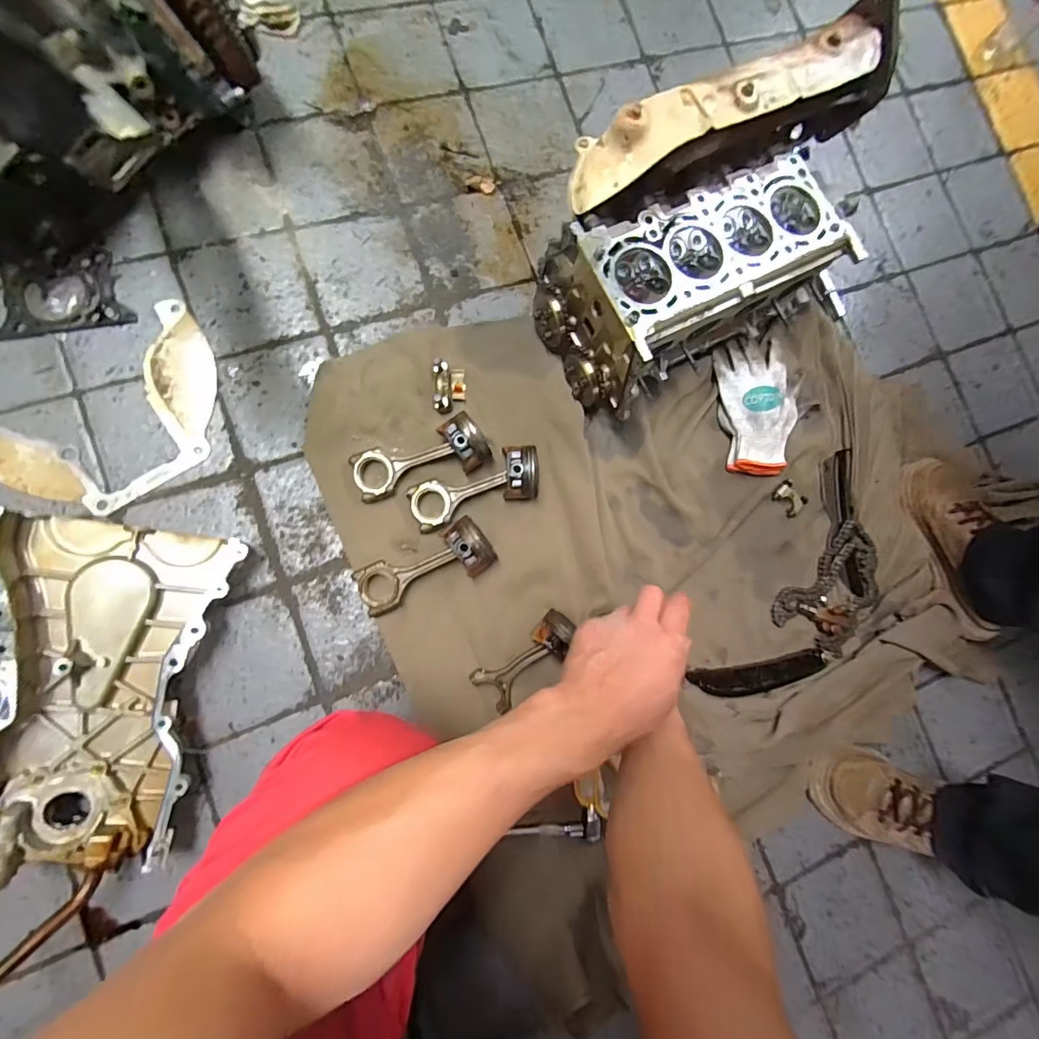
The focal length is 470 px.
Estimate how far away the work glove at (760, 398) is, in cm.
70.1
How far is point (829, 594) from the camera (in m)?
0.68
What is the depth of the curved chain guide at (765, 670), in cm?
68.3
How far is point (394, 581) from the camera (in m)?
0.57
